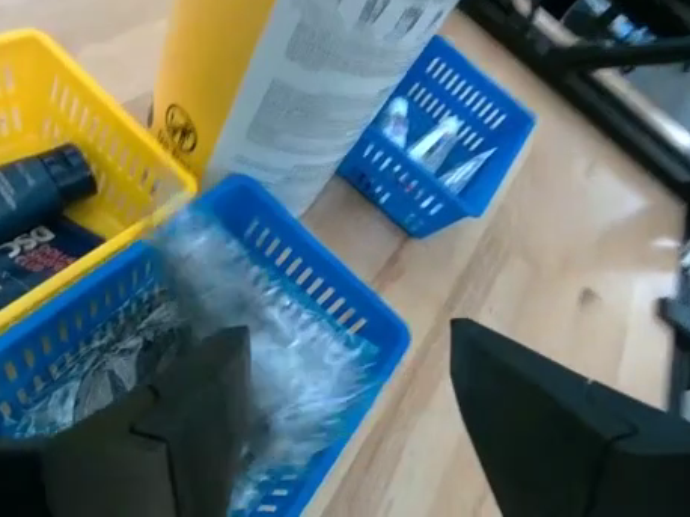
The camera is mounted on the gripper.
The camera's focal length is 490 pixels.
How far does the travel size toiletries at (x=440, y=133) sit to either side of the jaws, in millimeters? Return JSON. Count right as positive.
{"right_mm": 96}
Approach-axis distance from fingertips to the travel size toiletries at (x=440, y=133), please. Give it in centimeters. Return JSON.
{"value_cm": 28.9}
